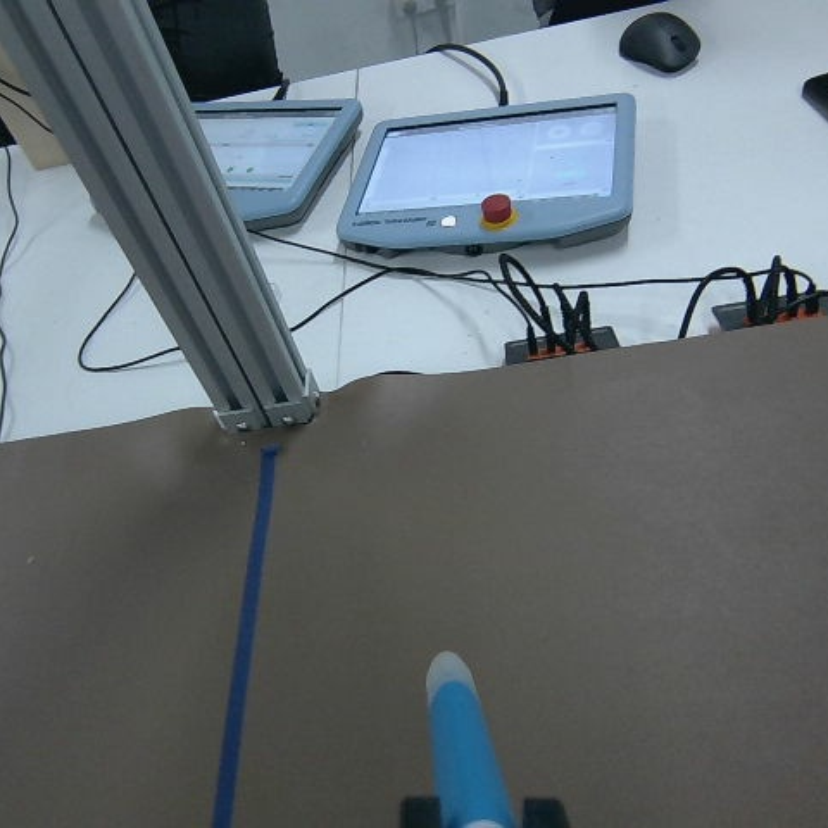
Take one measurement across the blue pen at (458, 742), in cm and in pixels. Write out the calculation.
Physical size ≈ 1.4 cm
Endpoints: (433, 746), (489, 738)
Size in pixels = sqrt((489 - 433)^2 + (746 - 738)^2) = 57 px
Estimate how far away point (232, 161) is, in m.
0.966
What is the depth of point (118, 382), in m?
0.799
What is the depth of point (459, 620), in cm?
44.4
